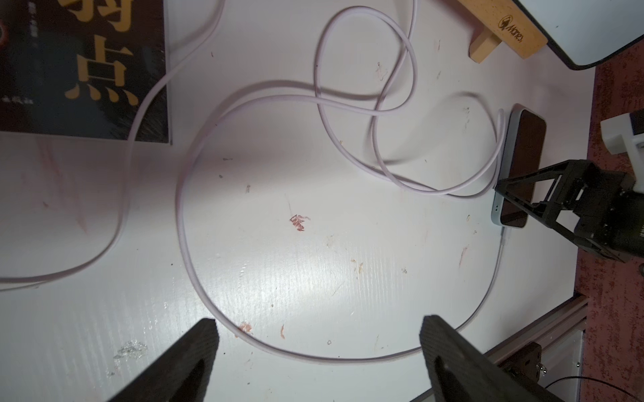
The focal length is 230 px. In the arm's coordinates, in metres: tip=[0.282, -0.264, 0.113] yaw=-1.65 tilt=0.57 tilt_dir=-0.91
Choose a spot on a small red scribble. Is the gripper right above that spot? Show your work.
Small red scribble: at (298, 218)
Going straight down, the gripper lands at: (267, 254)
Offset right in the image ≈ 0.027 m
Offset up in the image ≈ 0.025 m
Image right, in the arm's axes = (cos(yaw), sin(yaw)) = (cos(-1.65), sin(-1.65)) = (-0.079, -0.997)
Image up, in the arm's axes = (-sin(yaw), cos(yaw)) = (0.997, -0.079)
Move = offset right × image right + offset up × image up = 0.027 × (-0.079, -0.997) + 0.025 × (0.997, -0.079) = (0.023, -0.029) m
Goal = tip + move = (0.282, -0.264) + (0.023, -0.029) = (0.305, -0.293) m
Distance to move = √(0.023² + (-0.029)²) = 0.037 m
Lined up (within 0.02 m)? 0.037 ≥ 0.02, so no
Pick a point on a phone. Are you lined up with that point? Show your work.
Phone: at (526, 126)
Going straight down, the gripper lands at: (267, 254)
Offset right in the image ≈ 0.347 m
Offset up in the image ≈ 0.122 m
Image right, in the arm's axes = (cos(yaw), sin(yaw)) = (cos(-1.65), sin(-1.65)) = (-0.079, -0.997)
Image up, in the arm's axes = (-sin(yaw), cos(yaw)) = (0.997, -0.079)
Move = offset right × image right + offset up × image up = 0.347 × (-0.079, -0.997) + 0.122 × (0.997, -0.079) = (0.094, -0.356) m
Goal = tip + move = (0.282, -0.264) + (0.094, -0.356) = (0.376, -0.620) m
Distance to move = √(0.094² + (-0.356)²) = 0.368 m
Lined up (within 0.02 m)? 0.368 ≥ 0.02, so no
